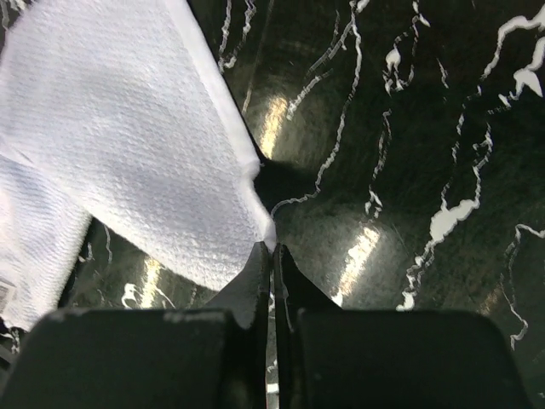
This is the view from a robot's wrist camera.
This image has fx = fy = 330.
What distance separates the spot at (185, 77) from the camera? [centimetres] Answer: 19.5
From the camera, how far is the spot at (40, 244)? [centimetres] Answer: 28.7
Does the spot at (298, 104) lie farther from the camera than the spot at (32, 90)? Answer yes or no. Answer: no
